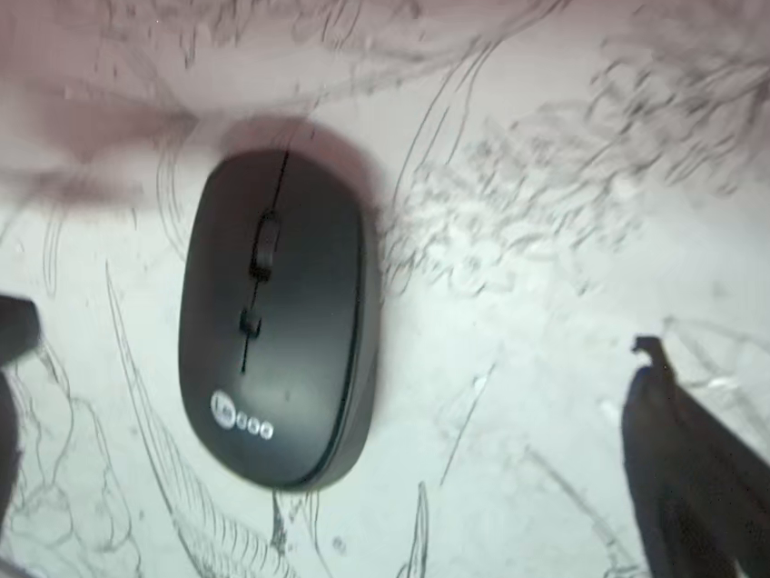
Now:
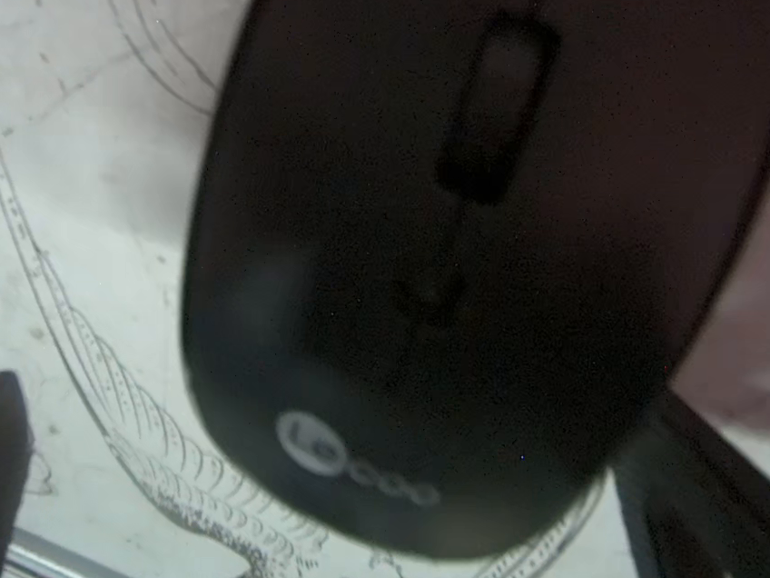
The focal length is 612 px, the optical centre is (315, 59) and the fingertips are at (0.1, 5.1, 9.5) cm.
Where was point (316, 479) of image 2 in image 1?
[226, 431]
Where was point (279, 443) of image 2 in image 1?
[212, 415]
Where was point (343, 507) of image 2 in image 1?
[237, 451]
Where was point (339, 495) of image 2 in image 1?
[234, 438]
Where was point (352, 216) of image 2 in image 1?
[225, 295]
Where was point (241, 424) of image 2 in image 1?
[197, 413]
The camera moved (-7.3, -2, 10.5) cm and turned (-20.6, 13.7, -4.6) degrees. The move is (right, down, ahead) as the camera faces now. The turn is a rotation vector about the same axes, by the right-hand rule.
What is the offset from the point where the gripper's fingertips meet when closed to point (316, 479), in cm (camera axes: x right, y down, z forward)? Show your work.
Match in image 1: (226, 431)
Lens distortion: small
Corrected for the turn = (226, 431) rotated by (20.6, -13.7, 4.6) degrees = (70, 175)
Shift in y = 175 − 479 = -304 px
Pixels from centre = 175 − 59 = 116 px
Depth = (focal length × move down − pixels from centre × move ahead) / shift = (612 × (-2) − 116 × 10.5) / (-304) = (-1224 − 1218) / (-304) = -2442 / (-304) = 8.0 cm
Right of the camera ≈ 0.0 cm
Down from the camera ≈ 5.1 cm
Offset = (right, down, depth) − fingertips = (0.0, 5.1, 8.0) − (0.1, 5.1, 9.5) = (-0.1, 0.0, -1.5) cm
Is that point where the fingertips would close? yes
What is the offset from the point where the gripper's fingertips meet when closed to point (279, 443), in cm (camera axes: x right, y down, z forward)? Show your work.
Match in image 1: (212, 415)
Lens distortion: small
Corrected for the turn = (212, 415) rotated by (20.6, -13.7, 4.6) degrees = (56, 162)
Shift in y = 162 − 443 = -281 px
Pixels from centre = 162 − 59 = 103 px
Depth = (focal length × move down − pixels from centre × move ahead) / shift = (612 × (-2) − 103 × 10.5) / (-281) = (-1224 − 1081.5) / (-281) = -2305.5 / (-281) = 8.2 cm
Right of the camera ≈ -0.5 cm
Down from the camera ≈ 4.8 cm
Offset = (right, down, depth) − fingertips = (-0.5, 4.8, 8.2) − (0.1, 5.1, 9.5) = (-0.6, -0.3, -1.3) cm
Is that point where the fingertips would close? yes
